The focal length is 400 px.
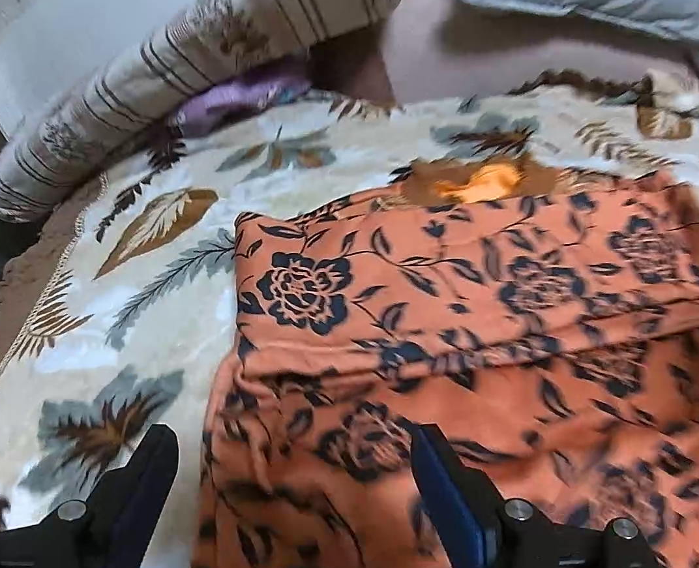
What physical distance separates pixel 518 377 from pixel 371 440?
100mm

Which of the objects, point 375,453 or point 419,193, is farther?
point 419,193

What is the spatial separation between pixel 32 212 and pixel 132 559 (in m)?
0.74

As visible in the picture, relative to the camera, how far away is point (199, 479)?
0.21m

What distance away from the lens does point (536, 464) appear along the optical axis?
173 mm

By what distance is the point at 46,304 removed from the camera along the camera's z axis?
0.38m

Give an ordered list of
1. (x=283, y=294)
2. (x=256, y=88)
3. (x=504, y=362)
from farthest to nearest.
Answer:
(x=256, y=88) → (x=283, y=294) → (x=504, y=362)

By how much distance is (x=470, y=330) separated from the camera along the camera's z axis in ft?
0.79

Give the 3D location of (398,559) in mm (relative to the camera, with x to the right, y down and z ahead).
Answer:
(26, 117, 142)

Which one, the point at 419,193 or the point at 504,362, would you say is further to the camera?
the point at 419,193

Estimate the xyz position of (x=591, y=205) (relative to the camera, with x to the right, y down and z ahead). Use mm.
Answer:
(217, -74, 305)

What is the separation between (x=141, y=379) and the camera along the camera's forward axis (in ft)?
0.89

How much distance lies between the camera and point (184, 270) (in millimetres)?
358

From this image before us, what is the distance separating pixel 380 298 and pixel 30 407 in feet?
1.05

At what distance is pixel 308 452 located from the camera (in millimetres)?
192

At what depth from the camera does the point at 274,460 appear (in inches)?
7.40

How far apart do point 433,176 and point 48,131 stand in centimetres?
51.6
